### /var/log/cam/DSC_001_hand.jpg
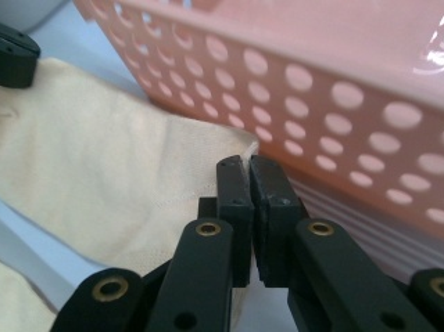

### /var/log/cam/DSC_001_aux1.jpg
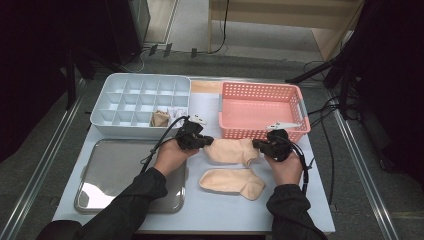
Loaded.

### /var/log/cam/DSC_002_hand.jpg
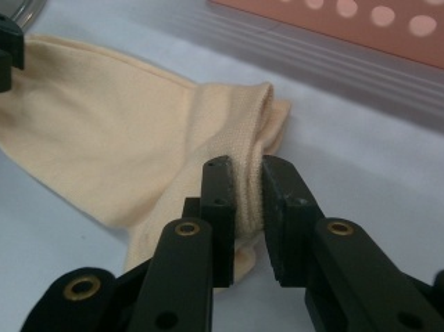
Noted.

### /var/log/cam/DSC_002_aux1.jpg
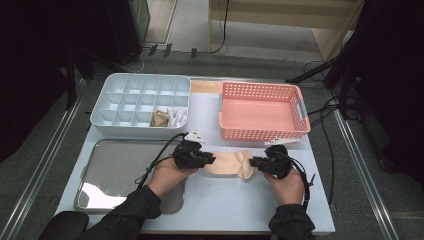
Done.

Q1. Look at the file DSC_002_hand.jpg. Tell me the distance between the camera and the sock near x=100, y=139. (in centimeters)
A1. The camera is 15.8cm from the sock near x=100, y=139.

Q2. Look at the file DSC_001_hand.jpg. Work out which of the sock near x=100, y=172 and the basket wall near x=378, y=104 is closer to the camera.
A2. The basket wall sits closer.

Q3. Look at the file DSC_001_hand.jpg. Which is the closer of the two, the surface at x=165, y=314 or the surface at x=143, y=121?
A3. The surface at x=165, y=314, I think.

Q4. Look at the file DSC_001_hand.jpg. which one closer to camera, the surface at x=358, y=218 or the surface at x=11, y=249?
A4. That would be the surface at x=358, y=218.

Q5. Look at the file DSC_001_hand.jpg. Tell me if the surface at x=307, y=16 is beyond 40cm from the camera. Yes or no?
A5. No

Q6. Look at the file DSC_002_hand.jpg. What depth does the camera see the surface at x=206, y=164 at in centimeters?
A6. Estimated at 9.6cm.

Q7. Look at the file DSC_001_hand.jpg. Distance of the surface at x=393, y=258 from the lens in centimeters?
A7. 12.9cm.

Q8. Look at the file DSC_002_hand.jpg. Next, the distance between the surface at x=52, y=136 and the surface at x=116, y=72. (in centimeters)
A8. roughly 5.1cm

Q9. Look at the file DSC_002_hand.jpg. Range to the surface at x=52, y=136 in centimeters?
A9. Close to 16.6cm.

